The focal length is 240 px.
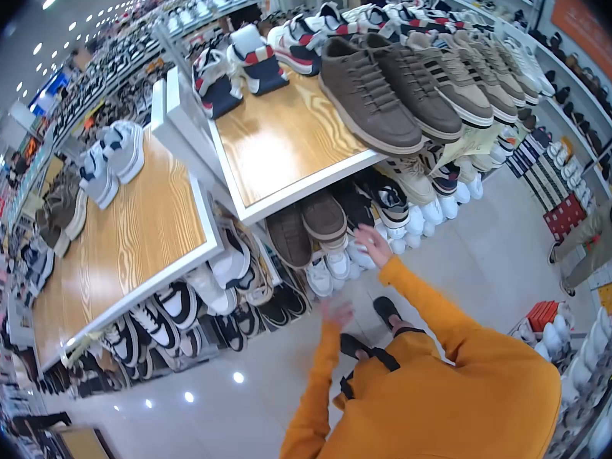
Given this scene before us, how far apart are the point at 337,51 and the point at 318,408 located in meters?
0.73

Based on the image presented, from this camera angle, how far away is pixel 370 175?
2.352ft

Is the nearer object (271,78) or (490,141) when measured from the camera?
(271,78)

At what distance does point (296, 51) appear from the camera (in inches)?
16.82

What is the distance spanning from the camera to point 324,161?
1.238 ft

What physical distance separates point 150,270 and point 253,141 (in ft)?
1.02

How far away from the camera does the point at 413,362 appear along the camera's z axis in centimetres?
42.3

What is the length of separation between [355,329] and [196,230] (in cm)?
122.9

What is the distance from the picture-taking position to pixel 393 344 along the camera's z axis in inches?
23.24

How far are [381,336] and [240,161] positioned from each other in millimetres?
1283

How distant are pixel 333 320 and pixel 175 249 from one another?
398mm

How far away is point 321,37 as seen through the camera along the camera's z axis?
14.45 inches

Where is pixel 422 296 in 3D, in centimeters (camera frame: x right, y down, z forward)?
(23.5, 13.3, 42.0)

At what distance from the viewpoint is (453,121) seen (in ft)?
1.05

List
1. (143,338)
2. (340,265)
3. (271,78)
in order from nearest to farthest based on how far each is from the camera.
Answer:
1. (271,78)
2. (143,338)
3. (340,265)

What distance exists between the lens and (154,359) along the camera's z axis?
897mm

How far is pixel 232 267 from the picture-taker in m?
0.52

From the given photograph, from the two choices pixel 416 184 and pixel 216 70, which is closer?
pixel 216 70

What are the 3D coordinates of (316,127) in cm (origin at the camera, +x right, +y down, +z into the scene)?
(1.8, -18.7, 40.6)

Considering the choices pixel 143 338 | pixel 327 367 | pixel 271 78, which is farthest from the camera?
pixel 143 338

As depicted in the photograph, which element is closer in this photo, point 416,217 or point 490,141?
point 490,141

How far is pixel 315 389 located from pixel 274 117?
1.925ft

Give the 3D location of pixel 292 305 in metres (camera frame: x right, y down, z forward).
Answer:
(-0.060, 0.331, 0.997)
